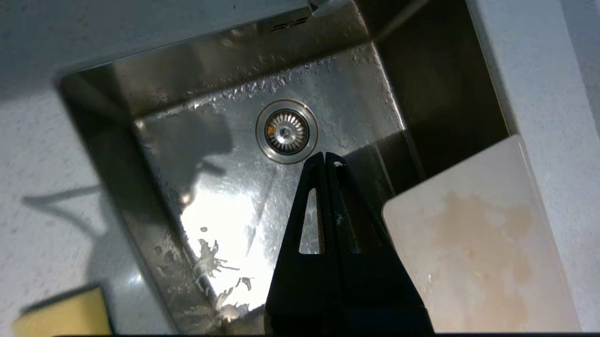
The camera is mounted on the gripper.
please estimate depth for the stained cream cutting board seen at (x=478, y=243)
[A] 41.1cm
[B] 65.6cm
A
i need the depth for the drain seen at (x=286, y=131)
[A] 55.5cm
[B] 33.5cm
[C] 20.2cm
A
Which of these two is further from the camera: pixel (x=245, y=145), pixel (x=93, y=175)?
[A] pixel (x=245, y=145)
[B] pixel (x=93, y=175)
A
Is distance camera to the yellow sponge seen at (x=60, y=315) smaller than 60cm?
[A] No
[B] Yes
B
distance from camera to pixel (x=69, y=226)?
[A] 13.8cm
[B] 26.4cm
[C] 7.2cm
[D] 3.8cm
B
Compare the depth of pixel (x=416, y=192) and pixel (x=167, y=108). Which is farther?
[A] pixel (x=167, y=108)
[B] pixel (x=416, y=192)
A
